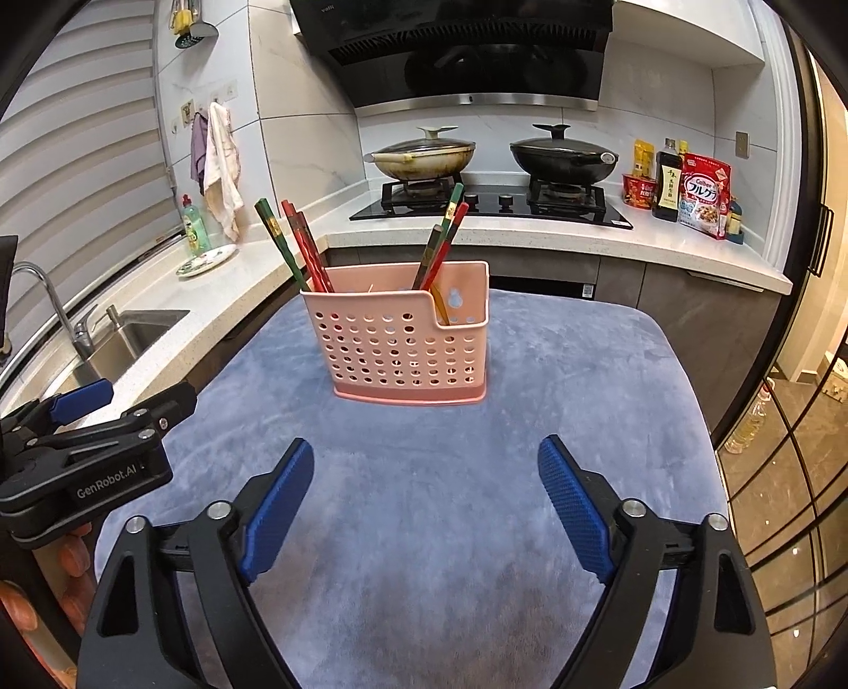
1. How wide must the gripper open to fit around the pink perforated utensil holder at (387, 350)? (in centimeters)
17.6
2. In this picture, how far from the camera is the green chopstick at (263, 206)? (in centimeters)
24.9
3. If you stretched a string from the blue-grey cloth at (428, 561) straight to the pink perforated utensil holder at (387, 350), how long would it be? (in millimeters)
203
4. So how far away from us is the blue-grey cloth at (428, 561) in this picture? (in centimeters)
23.3
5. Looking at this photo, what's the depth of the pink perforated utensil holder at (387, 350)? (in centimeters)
32.8
